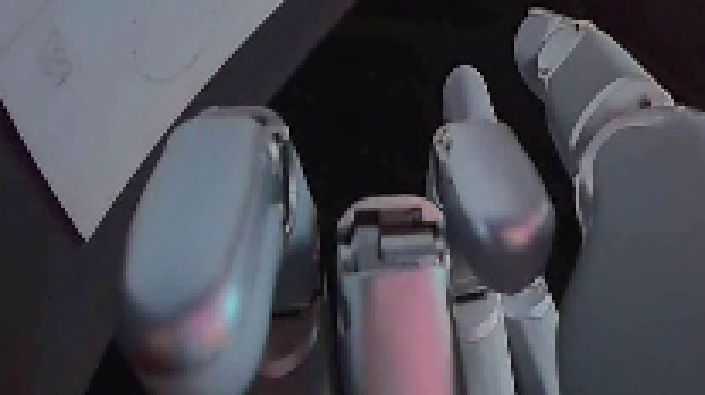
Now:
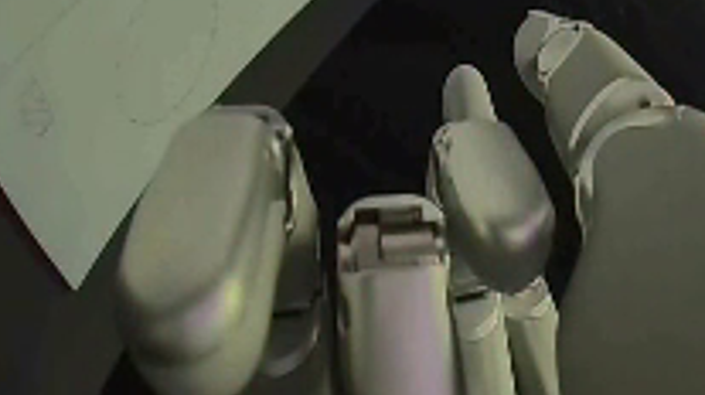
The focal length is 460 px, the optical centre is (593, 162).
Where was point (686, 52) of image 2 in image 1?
[690, 36]
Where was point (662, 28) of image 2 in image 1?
[666, 11]
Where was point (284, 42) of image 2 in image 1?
[292, 9]
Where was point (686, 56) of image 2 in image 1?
[690, 39]
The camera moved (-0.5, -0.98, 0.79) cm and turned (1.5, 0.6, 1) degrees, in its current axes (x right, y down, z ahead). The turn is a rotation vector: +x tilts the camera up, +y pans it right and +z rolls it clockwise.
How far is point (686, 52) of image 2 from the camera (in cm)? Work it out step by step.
Same point in image 1: (690, 36)
Lens distortion: too large to triangulate
Depth ≈ 125.9 cm
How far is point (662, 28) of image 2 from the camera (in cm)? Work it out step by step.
Same point in image 1: (666, 11)
Lens distortion: too large to triangulate
Depth ≈ 125.3 cm
